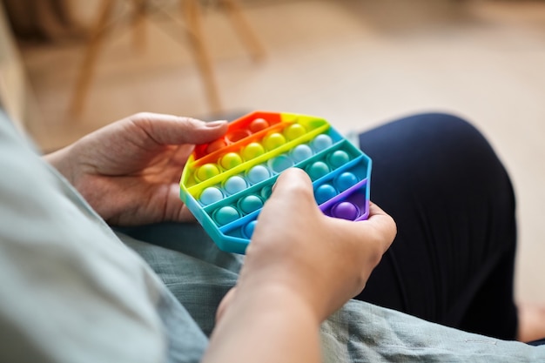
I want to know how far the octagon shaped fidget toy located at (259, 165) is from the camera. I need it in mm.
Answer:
approximately 527 millimeters
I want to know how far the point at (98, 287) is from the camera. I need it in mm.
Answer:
approximately 396 millimeters
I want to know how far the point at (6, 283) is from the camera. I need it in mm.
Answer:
approximately 375 millimeters
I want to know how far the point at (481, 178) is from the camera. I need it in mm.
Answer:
approximately 610 millimeters
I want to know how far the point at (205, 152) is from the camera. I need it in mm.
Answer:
approximately 550 millimeters
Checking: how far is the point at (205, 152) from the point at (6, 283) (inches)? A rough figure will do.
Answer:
approximately 8 inches
